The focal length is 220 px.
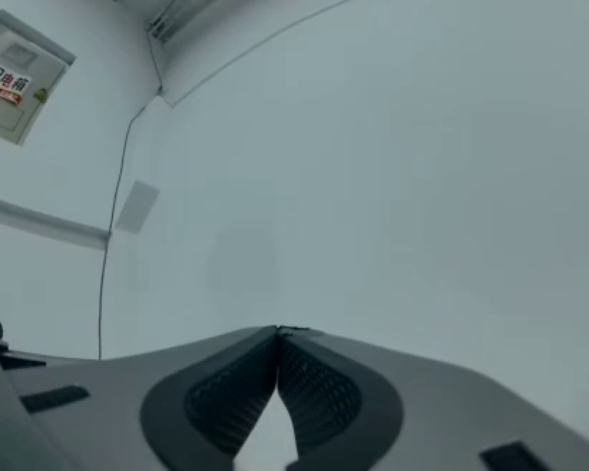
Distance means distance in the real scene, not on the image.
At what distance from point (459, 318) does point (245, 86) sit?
85.5cm

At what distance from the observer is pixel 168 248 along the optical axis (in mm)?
605

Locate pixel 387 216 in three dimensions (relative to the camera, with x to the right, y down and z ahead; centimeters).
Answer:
(17.4, -3.3, 38.9)

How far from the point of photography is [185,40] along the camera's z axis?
100.4cm

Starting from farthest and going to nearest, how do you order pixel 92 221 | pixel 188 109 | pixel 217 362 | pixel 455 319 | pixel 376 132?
pixel 188 109 > pixel 92 221 > pixel 376 132 > pixel 455 319 > pixel 217 362

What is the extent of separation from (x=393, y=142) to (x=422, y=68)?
244 millimetres

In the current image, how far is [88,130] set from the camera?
54.9cm

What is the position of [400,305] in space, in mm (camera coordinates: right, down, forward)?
(183, 122, 351)

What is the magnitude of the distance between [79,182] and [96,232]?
0.182 m

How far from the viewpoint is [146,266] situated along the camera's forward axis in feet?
2.077

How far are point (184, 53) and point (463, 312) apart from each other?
167.4 cm

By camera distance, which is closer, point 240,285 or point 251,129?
point 240,285

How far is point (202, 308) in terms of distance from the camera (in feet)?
1.673

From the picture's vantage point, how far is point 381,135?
0.422 m

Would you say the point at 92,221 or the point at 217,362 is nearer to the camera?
the point at 217,362

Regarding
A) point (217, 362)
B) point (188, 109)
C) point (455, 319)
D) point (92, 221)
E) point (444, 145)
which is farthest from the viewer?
point (188, 109)

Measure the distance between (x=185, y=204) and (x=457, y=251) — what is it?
0.695 metres

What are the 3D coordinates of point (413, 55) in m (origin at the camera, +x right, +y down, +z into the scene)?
(0.322, -0.462, 0.422)

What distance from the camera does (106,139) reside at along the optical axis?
2.025 feet

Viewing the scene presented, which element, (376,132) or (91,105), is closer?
(376,132)

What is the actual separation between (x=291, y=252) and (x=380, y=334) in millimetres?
229

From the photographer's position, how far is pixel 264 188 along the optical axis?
513mm

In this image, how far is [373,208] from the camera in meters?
0.403
